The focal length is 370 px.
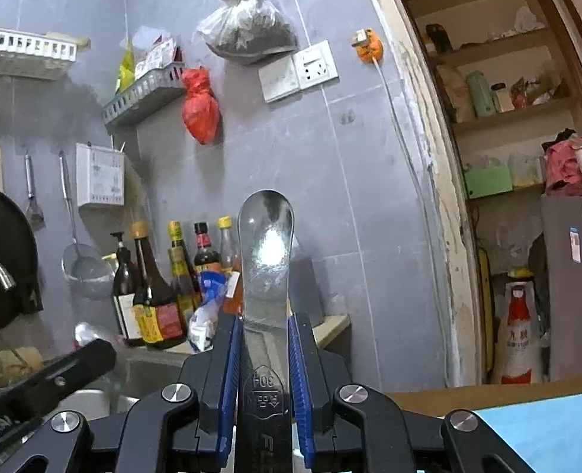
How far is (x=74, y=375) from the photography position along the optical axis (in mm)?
142

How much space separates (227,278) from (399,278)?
33.3cm

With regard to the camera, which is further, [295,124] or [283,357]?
[295,124]

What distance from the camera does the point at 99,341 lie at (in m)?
0.168

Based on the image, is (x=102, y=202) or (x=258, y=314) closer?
(x=258, y=314)

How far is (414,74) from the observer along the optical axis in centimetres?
61.1

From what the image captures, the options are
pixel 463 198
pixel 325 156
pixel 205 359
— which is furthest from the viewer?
pixel 325 156

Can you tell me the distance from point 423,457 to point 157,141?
1.014 m

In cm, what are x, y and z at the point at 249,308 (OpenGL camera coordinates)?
(-1.4, -2.5, -12.3)

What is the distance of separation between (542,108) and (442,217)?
148.4 cm

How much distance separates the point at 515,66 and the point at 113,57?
6.311 feet

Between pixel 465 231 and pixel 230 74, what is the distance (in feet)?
2.041

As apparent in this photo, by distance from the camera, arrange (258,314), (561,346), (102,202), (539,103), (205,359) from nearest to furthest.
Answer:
1. (205,359)
2. (258,314)
3. (102,202)
4. (561,346)
5. (539,103)

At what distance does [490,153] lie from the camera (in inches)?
66.56

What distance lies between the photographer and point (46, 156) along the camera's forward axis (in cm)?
72.7

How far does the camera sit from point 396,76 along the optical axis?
621mm

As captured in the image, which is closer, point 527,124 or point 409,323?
point 409,323

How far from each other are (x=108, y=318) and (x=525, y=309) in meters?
1.557

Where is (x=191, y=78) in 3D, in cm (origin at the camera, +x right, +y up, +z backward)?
(-23.0, 37.5, -78.1)

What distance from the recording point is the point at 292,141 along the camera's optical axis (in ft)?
2.425

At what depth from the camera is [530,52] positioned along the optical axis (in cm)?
149.3

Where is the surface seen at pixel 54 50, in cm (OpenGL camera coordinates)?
(-54.8, 44.0, -63.9)

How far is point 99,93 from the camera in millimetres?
877
